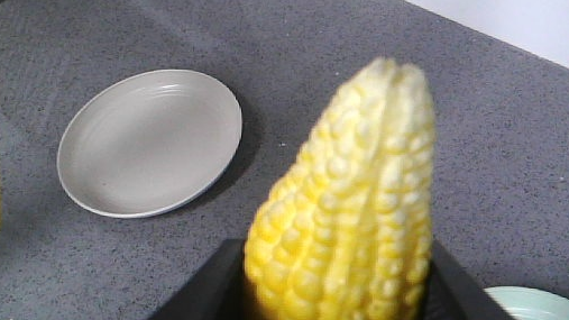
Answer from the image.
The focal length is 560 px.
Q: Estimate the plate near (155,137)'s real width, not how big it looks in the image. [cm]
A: 20 centimeters
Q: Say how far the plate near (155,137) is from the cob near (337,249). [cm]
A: 59 centimeters
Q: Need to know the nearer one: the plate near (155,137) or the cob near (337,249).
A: the cob
